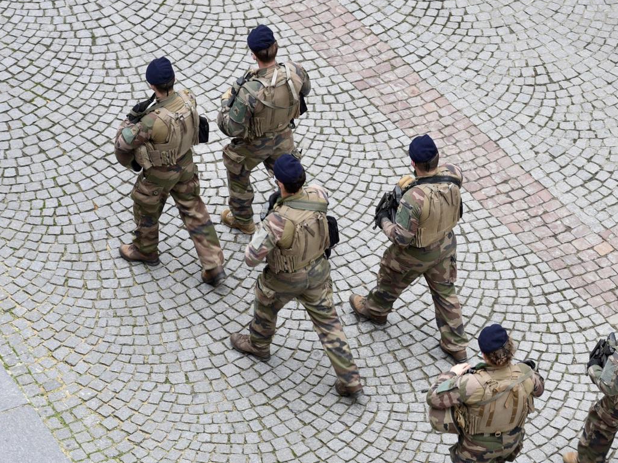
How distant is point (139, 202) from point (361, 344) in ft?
7.52

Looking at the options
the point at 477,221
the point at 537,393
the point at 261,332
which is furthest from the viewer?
the point at 477,221

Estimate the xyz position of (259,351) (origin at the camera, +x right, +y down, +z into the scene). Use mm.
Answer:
(-415, 1005, 15894)

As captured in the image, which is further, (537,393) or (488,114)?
(488,114)

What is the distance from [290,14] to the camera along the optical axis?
22261 mm

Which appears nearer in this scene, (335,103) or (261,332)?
(261,332)

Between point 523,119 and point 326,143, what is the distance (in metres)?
2.26

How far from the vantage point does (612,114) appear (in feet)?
67.5

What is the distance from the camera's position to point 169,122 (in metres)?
15.6

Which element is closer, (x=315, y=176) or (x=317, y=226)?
(x=317, y=226)

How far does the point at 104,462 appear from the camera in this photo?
47.4ft

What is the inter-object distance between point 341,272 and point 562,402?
9.43 feet

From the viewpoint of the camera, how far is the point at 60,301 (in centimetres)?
1666

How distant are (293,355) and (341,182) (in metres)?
3.19

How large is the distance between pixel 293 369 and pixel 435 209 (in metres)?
2.16

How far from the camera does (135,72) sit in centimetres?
2072

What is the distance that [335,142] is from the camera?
19763 millimetres

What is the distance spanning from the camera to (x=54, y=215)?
1805cm

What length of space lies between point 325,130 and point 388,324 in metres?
3.70

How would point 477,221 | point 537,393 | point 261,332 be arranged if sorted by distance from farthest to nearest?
point 477,221 → point 261,332 → point 537,393

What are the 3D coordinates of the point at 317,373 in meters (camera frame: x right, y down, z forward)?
(0.07, 1.20, 16.03)

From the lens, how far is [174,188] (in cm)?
1650

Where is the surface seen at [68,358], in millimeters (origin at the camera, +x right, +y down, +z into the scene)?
(-2003, 1056, 15827)
